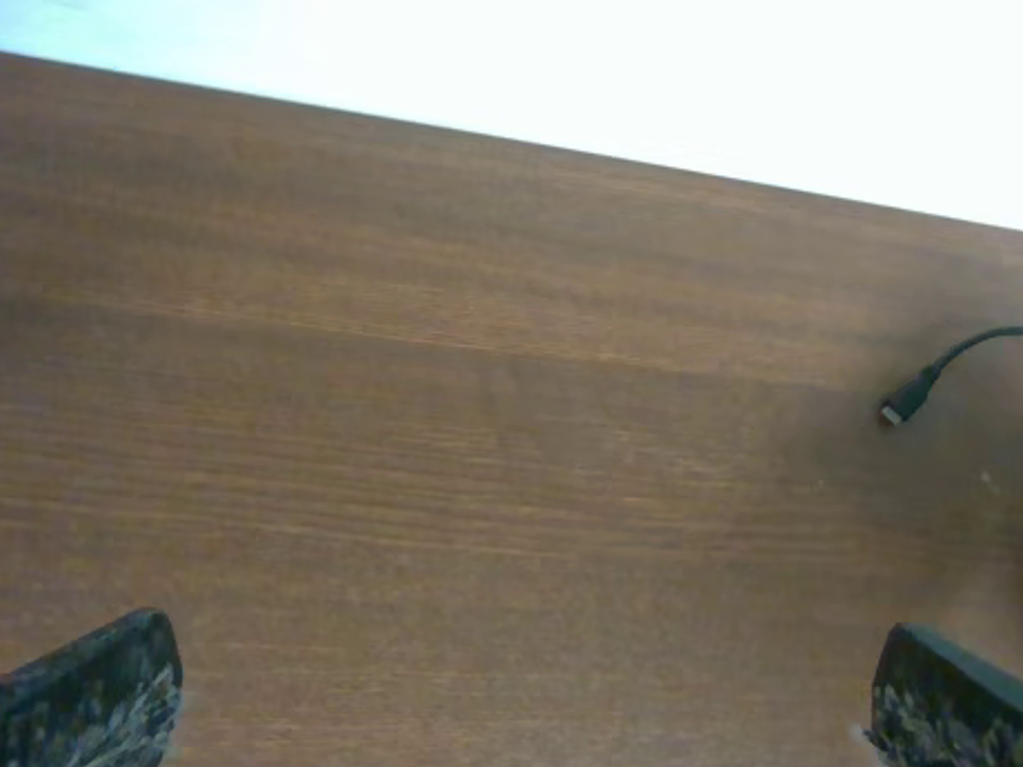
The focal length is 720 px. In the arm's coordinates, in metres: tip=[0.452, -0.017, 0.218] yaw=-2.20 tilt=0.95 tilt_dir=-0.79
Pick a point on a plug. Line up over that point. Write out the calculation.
Plug: pixel (904, 401)
Going straight down, the gripper lands at: (419, 732)
Error right in the image ≈ 0.268 m
Error up in the image ≈ 0.180 m
Image right, in the arm's axes = (cos(yaw), sin(yaw)) = (cos(-2.20), sin(-2.20)) = (-0.589, -0.808)
Image up, in the arm's axes = (-sin(yaw), cos(yaw)) = (0.808, -0.589)
Move = error right × image right + error up × image up = 0.268 × (-0.589, -0.808) + 0.180 × (0.808, -0.589) = (-0.012, -0.323) m
Goal = tip + move = (0.452, -0.017) + (-0.012, -0.323) = (0.440, -0.340) m
Distance to move = √((-0.012)² + (-0.323)²) = 0.323 m
Already lined up (within 0.02 m)? 0.323 ≥ 0.02, so no
